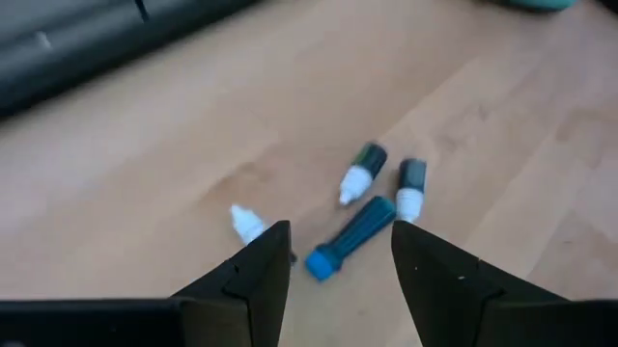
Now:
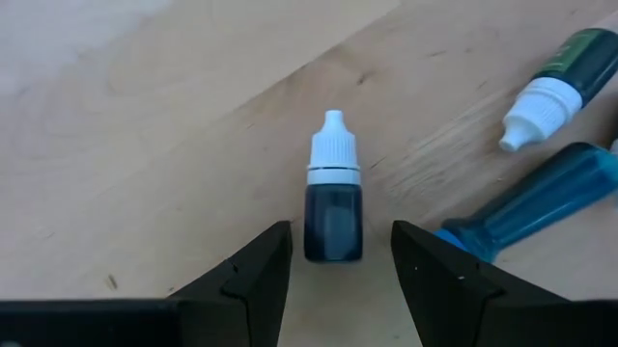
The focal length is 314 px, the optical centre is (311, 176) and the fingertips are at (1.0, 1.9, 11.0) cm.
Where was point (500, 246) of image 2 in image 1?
[343, 253]
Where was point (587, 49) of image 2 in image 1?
[367, 152]
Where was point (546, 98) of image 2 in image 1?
[355, 176]
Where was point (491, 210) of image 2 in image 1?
[338, 237]
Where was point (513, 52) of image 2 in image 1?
[341, 156]
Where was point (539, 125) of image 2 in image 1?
[354, 190]
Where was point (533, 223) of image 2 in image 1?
[357, 239]
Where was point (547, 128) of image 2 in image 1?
[358, 191]
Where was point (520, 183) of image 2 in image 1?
[352, 221]
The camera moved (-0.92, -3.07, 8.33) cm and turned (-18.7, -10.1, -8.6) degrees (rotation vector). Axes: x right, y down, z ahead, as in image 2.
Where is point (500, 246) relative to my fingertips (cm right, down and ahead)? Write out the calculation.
Same point in image 1: (343, 253)
Lens distortion: small
Corrected for the turn = (343, 253) rotated by (18.7, 10.1, 8.6) degrees = (395, 158)
Disparity in x = 395 - 500 = -105 px
Pixels from centre = 395 - 311 = 84 px
Depth = (focal length * move right - pixels from centre * move ahead) / disparity = (314 * (-0.92) - 84 * 8.33) / (-105) = (-288.88 - 699.72) / (-105) = -988.6 / (-105) = 9.4 cm
Right of the camera = (x - centre x) * depth / focal length = (500 - 311) * 9.4 / 314 = 5.7 cm
Down from the camera = (y - centre y) * depth / focal length = (246 - 176) * 9.4 / 314 = 2.1 cm
From the fingertips = (right, down, depth) - fingertips = (5.7, 2.1, 9.4) - (1.0, 1.9, 11.0) = (4.7, 0.2, -1.6) cm
Is that point where the fingertips would close? maybe
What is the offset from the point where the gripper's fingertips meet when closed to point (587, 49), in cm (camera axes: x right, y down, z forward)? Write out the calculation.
Same point in image 1: (367, 152)
Lens distortion: small
Corrected for the turn = (367, 152) rotated by (18.7, 10.1, 8.6) degrees = (446, 53)
Disparity in x = 446 - 587 = -141 px
Pixels from centre = 446 - 311 = 135 px
Depth = (focal length * move right - pixels from centre * move ahead) / disparity = (314 * (-0.92) - 135 * 8.33) / (-141) = (-288.88 - 1124.55) / (-141) = -1413.43 / (-141) = 10.0 cm
Right of the camera = (x - centre x) * depth / focal length = (587 - 311) * 10.0 / 314 = 8.8 cm
Down from the camera = (y - centre y) * depth / focal length = (49 - 176) * 10.0 / 314 = -4.0 cm
From the fingertips = (right, down, depth) - fingertips = (8.8, -4.0, 10.0) - (1.0, 1.9, 11.0) = (7.8, -5.9, -1.0) cm
Is that point where the fingertips would close? no
